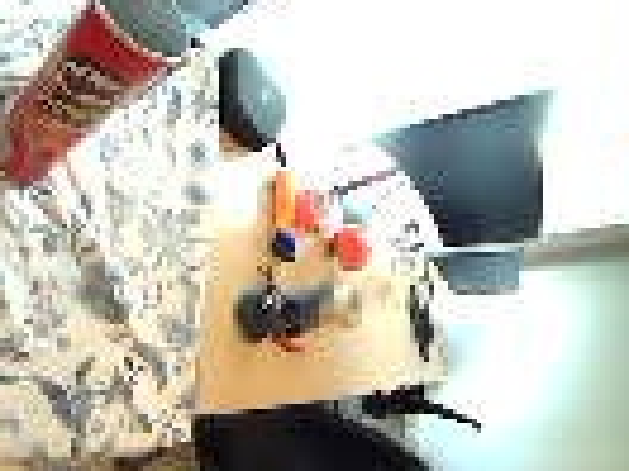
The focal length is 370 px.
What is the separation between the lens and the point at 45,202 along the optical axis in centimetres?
26.6

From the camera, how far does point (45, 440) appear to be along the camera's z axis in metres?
0.21

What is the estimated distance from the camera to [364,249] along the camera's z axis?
72.7cm

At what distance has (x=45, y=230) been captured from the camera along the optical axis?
0.857ft

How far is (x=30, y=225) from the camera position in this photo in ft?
0.82
